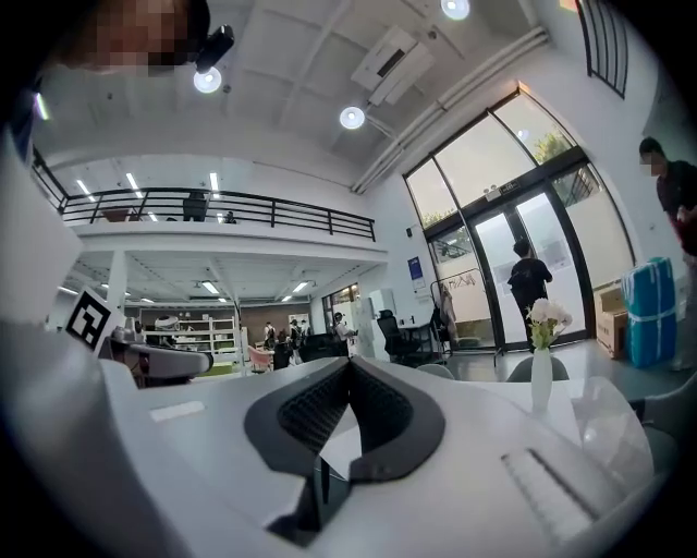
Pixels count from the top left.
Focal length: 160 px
Depth check: which is nearer the camera, the point at [451, 304] or the point at [374, 250]? Answer: point at [451, 304]
please estimate depth for the point at [239, 142]
In metres, please. Just the number. Answer: 2.8
How far from the point at [451, 304] is the point at [374, 250] (metres)? Just the number. Answer: 2.0
Is the point at [254, 167] more distant from the camera than 1.4 meters? (yes/no) Answer: Yes
For this image, determine the depth of the point at [208, 283]. In metres, please. Just the number. Answer: 3.1
Tell me the distance from the viewpoint to the point at [290, 201]. In metres, please. Just the number. Answer: 3.2
Tell me the distance from the viewpoint to the point at [296, 205]. In metres, please. Just the number. Answer: 3.3
